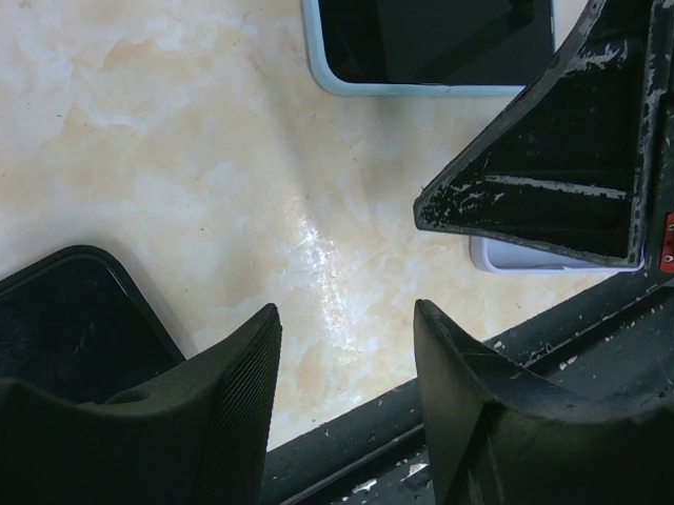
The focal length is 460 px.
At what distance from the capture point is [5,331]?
0.509ft

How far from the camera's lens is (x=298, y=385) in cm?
21.5

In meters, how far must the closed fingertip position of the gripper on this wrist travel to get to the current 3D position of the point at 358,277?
0.08

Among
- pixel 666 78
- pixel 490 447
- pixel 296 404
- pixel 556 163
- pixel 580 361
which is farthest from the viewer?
pixel 580 361

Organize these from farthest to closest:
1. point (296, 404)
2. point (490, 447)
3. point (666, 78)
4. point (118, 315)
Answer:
point (296, 404), point (118, 315), point (666, 78), point (490, 447)

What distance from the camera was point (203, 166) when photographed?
19.0 cm

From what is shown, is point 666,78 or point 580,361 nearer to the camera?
point 666,78

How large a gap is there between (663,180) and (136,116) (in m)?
0.18

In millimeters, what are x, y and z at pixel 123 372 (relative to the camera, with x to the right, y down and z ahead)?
(-80, 45, 171)

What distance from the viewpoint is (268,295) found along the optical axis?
205mm

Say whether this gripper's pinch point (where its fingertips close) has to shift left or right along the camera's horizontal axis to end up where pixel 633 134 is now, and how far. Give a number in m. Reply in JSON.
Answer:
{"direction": "right", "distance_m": 0.080}

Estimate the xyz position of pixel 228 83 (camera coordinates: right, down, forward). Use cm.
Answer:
(-4.6, -7.1, 19.2)

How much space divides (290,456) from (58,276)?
0.13 meters

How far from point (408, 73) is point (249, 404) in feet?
0.57

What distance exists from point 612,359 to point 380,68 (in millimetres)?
257

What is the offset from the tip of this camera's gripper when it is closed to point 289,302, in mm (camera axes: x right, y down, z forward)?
(-26, 4, 61)

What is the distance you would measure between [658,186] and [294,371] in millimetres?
160

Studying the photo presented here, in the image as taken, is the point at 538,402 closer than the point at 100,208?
Yes

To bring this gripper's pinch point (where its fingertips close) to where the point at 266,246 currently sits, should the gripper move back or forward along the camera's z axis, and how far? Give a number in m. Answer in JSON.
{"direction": "forward", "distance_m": 0.055}

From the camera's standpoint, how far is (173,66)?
18.3cm

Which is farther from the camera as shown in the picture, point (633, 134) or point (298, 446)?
point (298, 446)

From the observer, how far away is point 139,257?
0.596ft

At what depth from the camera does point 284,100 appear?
20.3 cm

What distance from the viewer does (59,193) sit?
169 millimetres

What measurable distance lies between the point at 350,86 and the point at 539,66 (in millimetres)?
123

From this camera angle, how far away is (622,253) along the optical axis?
13.8cm

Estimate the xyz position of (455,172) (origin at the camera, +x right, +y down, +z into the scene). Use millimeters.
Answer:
(43, -29, 165)
